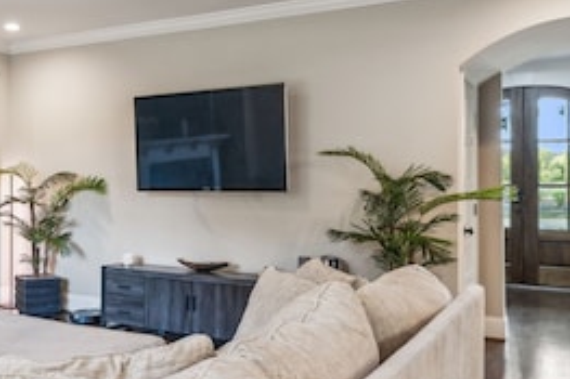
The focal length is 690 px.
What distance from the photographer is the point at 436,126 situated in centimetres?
519

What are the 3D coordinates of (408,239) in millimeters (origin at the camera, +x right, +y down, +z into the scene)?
(782, 334, 4991)

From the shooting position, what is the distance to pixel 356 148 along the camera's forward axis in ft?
17.7

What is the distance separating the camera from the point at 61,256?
20.7ft

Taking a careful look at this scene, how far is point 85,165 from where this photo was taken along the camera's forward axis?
6230 millimetres

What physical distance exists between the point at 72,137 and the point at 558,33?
3.94 metres

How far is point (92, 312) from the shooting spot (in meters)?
5.81

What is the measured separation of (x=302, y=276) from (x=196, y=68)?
3469mm

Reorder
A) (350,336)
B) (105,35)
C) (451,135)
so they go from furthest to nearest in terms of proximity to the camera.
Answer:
1. (105,35)
2. (451,135)
3. (350,336)

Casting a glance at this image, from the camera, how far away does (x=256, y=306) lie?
2.73 m

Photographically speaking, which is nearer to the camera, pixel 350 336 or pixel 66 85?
pixel 350 336

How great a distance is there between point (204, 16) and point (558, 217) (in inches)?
197

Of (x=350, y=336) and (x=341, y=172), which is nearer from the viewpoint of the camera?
(x=350, y=336)

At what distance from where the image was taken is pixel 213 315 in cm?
528

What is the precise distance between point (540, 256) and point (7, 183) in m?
6.03

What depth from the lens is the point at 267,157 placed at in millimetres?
5421

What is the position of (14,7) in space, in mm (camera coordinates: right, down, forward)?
(-2121, -1442, 5130)

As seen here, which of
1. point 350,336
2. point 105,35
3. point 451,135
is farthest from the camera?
point 105,35

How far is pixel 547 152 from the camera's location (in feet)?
28.8

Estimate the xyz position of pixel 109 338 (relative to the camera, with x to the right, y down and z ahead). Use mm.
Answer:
(-955, 818, 3672)

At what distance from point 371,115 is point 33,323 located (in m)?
2.87

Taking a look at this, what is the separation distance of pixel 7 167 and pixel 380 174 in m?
3.57

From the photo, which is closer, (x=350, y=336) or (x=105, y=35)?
(x=350, y=336)
